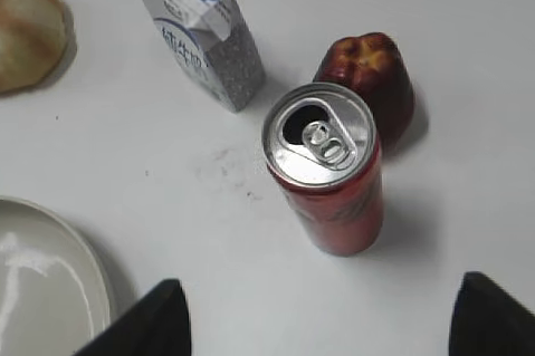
how far in front of the tool tip is the plate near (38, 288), along the approach
Answer in centimeters.
23
Check whether the dark red apple-like fruit sits less than 46 cm away from the jaw tips.
yes
Compared with the jaws, is the plate on the left or the right?
left
